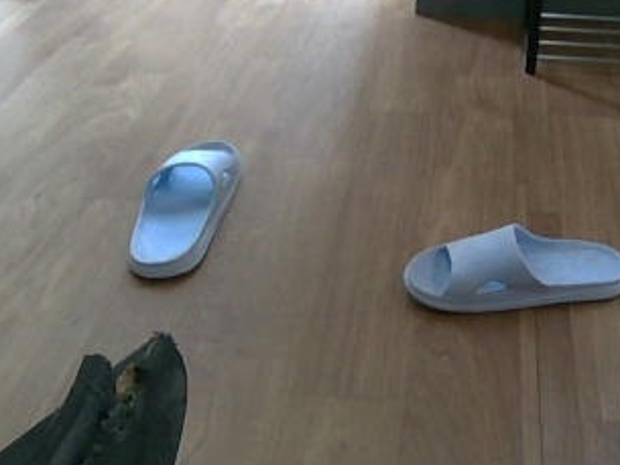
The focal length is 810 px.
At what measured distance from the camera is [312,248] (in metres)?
0.921

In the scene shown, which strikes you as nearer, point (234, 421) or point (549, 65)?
point (234, 421)

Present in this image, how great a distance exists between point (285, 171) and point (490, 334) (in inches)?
15.25

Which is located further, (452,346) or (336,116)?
(336,116)

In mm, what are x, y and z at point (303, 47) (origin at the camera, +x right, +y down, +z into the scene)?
(-8, -314, 1382)

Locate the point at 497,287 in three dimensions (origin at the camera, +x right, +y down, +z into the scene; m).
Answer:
(0.185, 0.055, 0.790)

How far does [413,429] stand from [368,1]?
3.459 feet

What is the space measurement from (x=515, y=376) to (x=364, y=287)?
0.192m

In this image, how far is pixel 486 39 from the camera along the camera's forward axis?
136.7 cm

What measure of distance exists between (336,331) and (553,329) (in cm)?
21.4

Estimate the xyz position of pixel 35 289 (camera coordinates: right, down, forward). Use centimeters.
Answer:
(-28.2, 5.8, 90.0)

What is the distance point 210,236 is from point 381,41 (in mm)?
609

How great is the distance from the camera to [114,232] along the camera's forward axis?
38.36 inches

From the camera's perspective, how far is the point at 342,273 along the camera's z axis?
2.881 ft

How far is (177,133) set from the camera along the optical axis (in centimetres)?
117.4

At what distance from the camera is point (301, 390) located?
75.0 cm

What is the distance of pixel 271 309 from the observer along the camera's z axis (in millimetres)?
842

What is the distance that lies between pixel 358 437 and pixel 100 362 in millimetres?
633

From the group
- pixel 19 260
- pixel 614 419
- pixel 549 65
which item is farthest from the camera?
pixel 549 65

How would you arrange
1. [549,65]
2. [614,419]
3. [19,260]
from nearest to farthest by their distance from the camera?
[614,419] < [19,260] < [549,65]

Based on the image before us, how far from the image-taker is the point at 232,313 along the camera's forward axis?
2.760ft

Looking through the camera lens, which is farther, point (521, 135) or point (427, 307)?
point (521, 135)

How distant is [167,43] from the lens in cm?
143.3
